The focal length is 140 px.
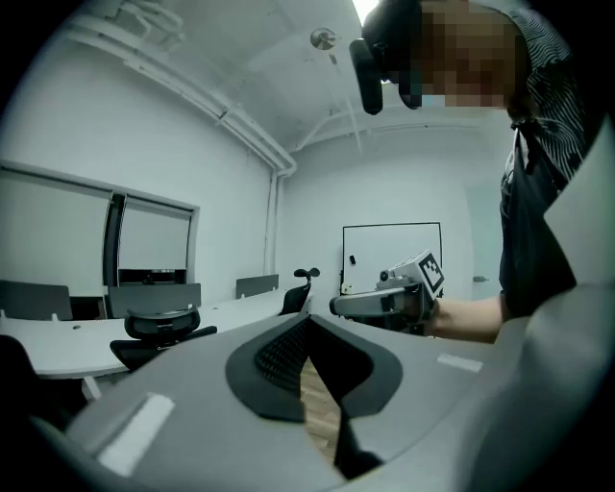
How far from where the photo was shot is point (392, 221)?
188.8 centimetres

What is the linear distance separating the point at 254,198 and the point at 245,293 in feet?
4.559

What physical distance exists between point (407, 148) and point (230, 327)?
3.315 meters

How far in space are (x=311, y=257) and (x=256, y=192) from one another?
4.425 feet

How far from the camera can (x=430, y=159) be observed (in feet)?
5.595

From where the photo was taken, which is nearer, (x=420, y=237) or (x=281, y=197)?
(x=420, y=237)

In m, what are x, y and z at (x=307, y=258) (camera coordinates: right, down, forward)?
(0.008, 0.269, 2.316)

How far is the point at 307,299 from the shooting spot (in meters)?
2.128

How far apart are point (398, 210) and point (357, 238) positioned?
76.1cm

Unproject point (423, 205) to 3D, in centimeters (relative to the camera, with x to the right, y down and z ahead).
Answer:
(166.7, -53.6, 172.5)

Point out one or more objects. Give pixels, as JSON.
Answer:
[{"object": "office chair", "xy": [159, 332]}]

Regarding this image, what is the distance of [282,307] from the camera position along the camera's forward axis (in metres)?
1.397

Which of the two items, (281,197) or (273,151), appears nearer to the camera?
(273,151)

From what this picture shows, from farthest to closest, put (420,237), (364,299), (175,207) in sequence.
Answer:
1. (420,237)
2. (175,207)
3. (364,299)

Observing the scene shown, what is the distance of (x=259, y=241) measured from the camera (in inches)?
86.66

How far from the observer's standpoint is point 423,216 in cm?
171.7

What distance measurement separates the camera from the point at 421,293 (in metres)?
0.168

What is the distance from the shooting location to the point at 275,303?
1669 mm
